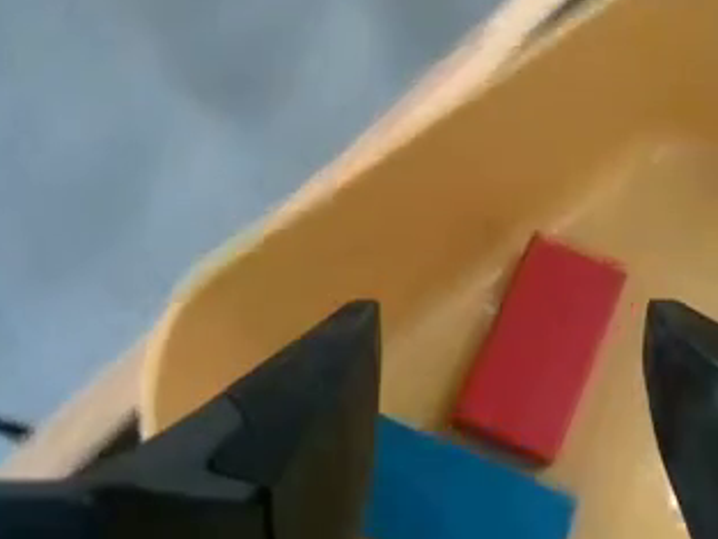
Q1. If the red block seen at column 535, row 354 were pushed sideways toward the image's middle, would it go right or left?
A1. Left.

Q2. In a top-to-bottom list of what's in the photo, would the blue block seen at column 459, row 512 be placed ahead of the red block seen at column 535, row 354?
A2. No.

